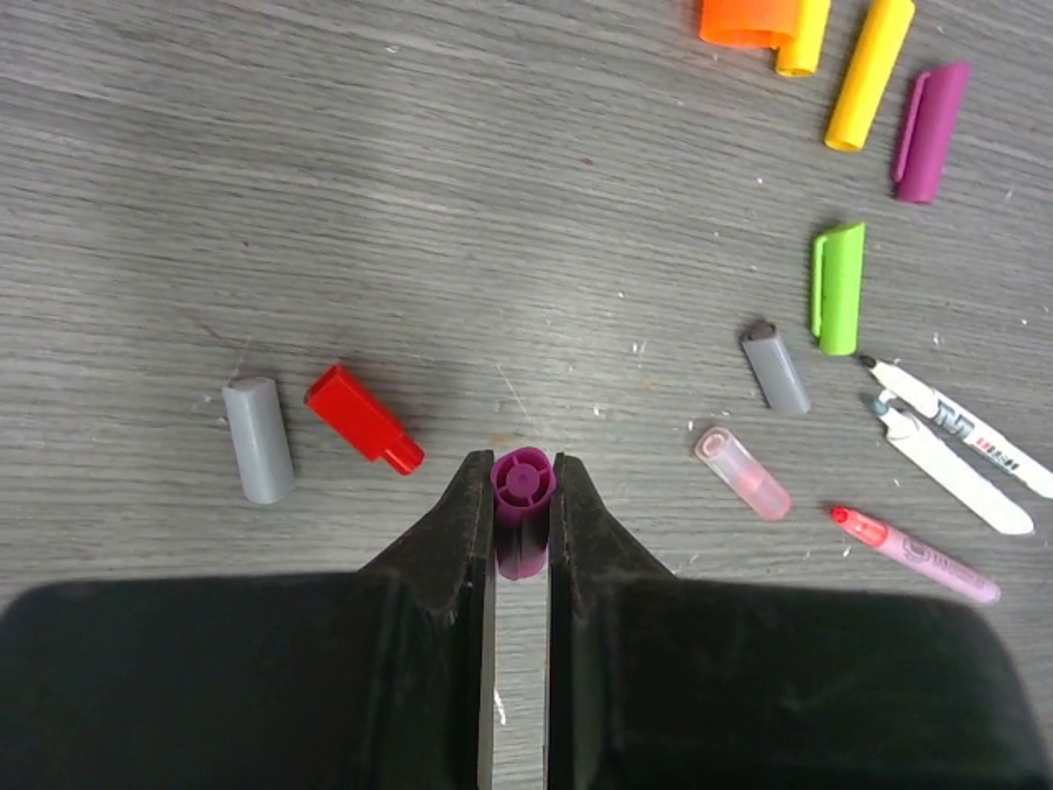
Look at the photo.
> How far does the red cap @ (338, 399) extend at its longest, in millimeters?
34 mm.
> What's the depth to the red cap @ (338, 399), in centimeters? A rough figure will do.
16 cm.
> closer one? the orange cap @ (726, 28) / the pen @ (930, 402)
The orange cap.
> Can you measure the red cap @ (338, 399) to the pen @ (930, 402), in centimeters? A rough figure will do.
20 cm.
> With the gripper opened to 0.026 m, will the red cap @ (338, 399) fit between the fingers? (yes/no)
Yes.
